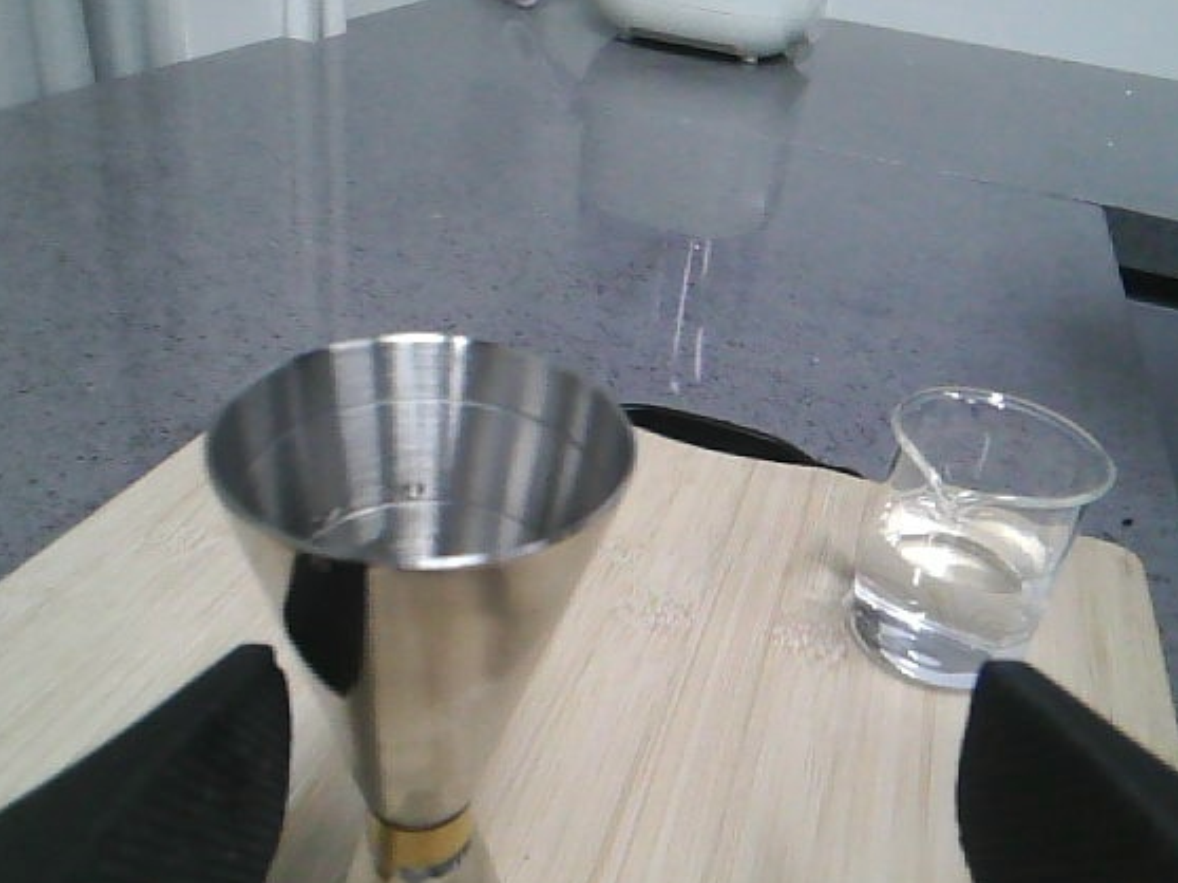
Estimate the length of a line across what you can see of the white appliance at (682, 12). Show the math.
Real size ≈ 20.1 cm
Edge pixels: (602, 12), (820, 12)
Apparent size = 820 − 602 = 218 px
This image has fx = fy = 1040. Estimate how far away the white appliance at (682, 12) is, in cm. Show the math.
Depth = focal length × real size / apparent size = 1040 × 20.1 / 218 = 95.9 cm
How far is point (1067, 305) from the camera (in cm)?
54.4
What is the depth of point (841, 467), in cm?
37.2
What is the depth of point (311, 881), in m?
0.193
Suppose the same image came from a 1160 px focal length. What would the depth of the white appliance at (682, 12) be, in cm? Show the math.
Depth = focal length × real size / apparent size = 1160 × 20.1 / 218 = 107.0 cm
